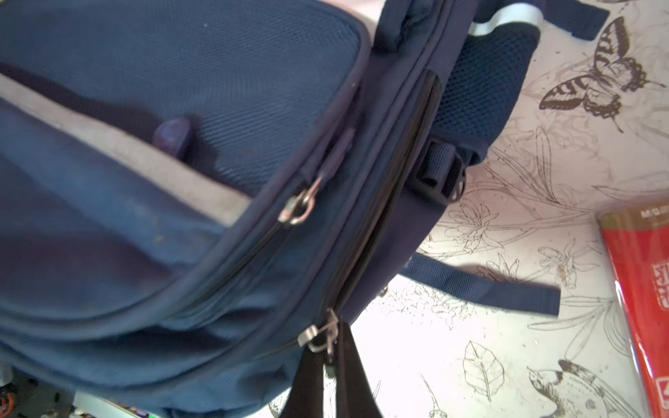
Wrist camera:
The student bag at (108, 235) lies at roughly 7.1 cm from the camera.
The scene depth at the surface at (168, 236) is 6.5 cm.
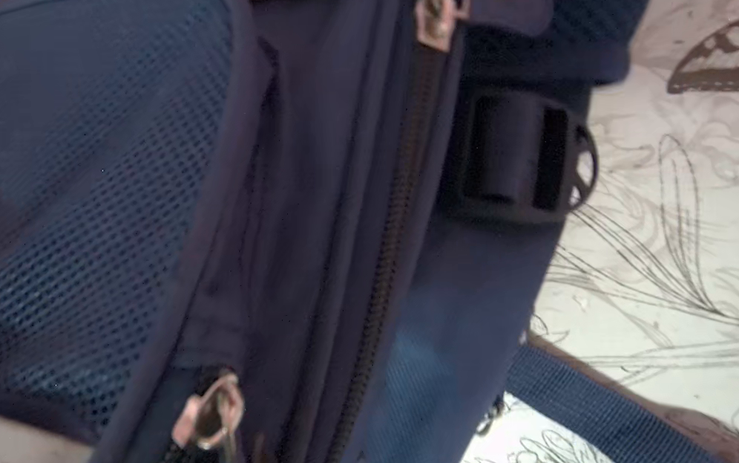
The metal zipper slider at (210, 418) lies at roughly 8.2 cm from the camera.
The scene depth at the surface at (301, 442) is 10.4 cm.
